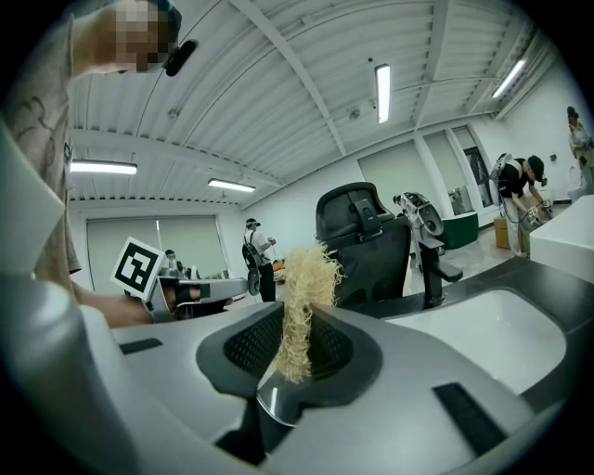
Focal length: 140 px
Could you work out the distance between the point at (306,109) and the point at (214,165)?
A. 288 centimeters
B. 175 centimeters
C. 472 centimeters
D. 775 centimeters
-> B
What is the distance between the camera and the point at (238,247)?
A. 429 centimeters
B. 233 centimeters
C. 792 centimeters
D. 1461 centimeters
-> A
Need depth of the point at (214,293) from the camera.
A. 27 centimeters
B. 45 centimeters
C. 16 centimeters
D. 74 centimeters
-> C
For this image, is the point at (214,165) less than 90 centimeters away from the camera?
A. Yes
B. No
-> B
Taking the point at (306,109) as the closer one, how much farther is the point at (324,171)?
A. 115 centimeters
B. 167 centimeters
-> B
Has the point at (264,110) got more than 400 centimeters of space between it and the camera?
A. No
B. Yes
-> A
